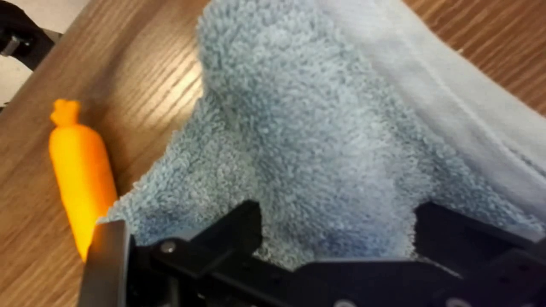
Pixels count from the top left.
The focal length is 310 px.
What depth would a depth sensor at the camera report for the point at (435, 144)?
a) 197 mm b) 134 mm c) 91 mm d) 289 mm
b
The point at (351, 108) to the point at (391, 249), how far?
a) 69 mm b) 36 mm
a
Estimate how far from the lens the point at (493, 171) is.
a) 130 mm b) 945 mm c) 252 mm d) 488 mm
a
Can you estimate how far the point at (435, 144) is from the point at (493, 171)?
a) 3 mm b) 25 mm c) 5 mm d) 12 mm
b
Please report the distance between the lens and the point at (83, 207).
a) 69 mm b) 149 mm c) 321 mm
b
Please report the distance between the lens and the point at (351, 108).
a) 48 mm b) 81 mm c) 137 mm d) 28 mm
c
